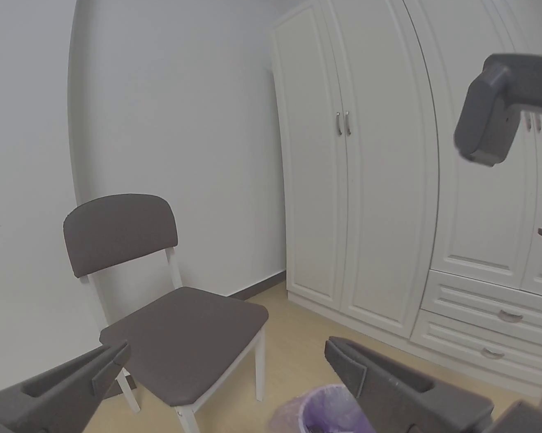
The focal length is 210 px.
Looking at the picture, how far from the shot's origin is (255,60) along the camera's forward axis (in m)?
1.322

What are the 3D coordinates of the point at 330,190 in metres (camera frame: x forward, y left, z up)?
(1.077, -0.299, 0.128)

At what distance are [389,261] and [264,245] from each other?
807 millimetres

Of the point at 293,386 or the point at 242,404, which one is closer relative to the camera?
the point at 242,404

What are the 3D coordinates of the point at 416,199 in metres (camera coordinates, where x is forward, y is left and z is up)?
(0.806, -0.590, 0.077)

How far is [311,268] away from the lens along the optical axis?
1223 mm

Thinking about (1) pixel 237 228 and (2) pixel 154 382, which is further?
(1) pixel 237 228

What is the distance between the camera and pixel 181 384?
12.10 inches

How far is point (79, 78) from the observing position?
0.606 metres

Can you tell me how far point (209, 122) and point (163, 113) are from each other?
27.1 centimetres

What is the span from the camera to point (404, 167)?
0.821 m

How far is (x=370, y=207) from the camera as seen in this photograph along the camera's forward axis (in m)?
0.952

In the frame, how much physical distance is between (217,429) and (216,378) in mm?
434

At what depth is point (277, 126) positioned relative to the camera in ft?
4.917

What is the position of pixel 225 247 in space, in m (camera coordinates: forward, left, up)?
(1.239, 0.264, -0.184)

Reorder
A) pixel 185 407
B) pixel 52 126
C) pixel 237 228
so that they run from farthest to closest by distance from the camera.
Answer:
pixel 237 228, pixel 52 126, pixel 185 407

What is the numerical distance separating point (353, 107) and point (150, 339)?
1.152 metres

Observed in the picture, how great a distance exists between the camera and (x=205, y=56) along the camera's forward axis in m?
1.050

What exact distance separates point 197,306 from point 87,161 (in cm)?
76.3

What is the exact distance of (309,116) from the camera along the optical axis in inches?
42.28

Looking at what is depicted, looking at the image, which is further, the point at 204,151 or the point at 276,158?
the point at 276,158

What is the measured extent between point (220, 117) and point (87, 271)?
105.0 cm

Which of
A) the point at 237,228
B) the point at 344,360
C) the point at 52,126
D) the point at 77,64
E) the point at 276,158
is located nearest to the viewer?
the point at 344,360
